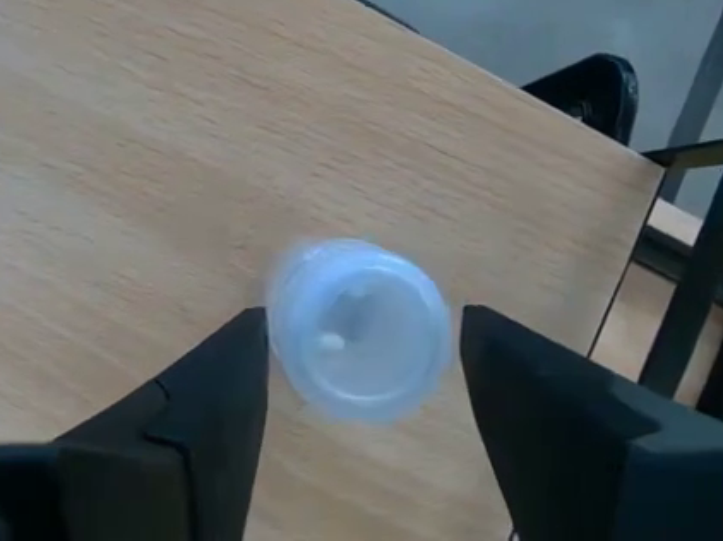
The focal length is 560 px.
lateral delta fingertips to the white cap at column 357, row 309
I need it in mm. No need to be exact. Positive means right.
-3

